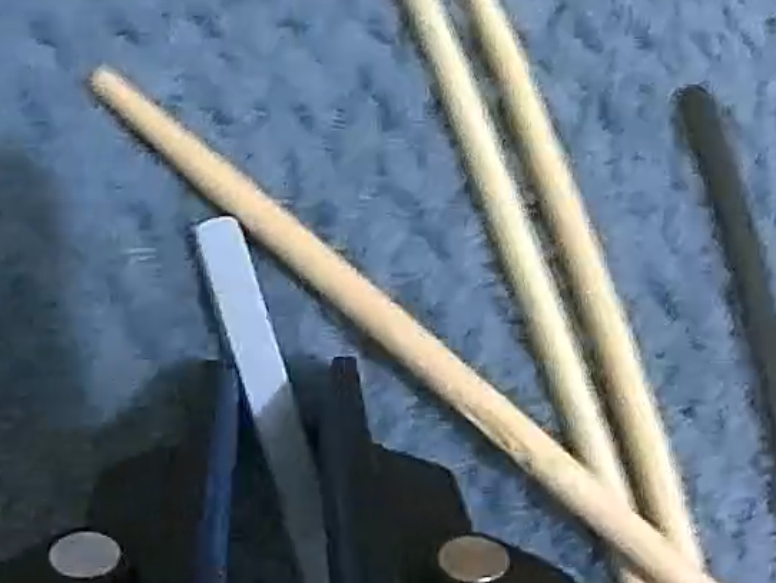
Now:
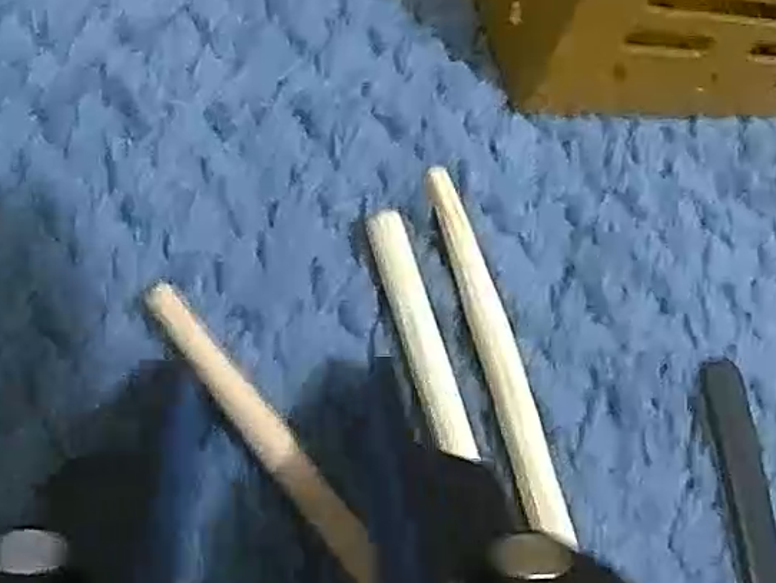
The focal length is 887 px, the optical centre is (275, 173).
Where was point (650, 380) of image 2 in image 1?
[635, 96]
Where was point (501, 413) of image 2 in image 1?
[511, 105]
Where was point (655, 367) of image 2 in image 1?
[638, 87]
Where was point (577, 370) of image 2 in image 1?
[572, 81]
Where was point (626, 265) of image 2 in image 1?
[608, 7]
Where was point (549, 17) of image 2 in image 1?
out of view
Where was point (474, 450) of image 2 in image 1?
[488, 129]
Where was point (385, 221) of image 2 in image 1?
out of view
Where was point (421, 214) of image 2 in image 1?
out of view
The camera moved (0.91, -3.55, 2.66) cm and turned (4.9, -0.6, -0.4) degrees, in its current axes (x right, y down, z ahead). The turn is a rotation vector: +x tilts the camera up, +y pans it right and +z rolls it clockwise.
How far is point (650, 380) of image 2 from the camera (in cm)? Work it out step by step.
Match in image 1: (635, 96)
Lens distortion: too large to triangulate
Depth ≈ 13.8 cm
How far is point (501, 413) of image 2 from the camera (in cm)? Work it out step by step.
Match in image 1: (511, 105)
Lens distortion: too large to triangulate
Depth ≈ 12.9 cm
